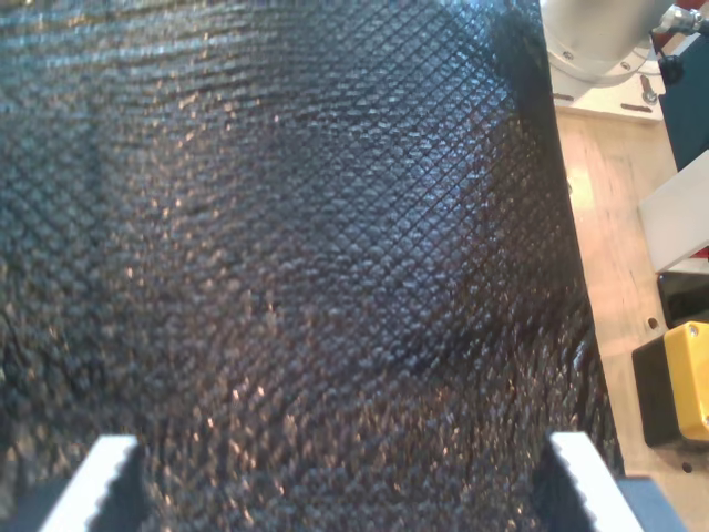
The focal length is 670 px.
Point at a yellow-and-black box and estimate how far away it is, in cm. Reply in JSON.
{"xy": [670, 365], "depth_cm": 43.2}
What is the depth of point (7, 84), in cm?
36.3
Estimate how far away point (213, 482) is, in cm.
29.2
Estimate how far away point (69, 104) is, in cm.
36.8
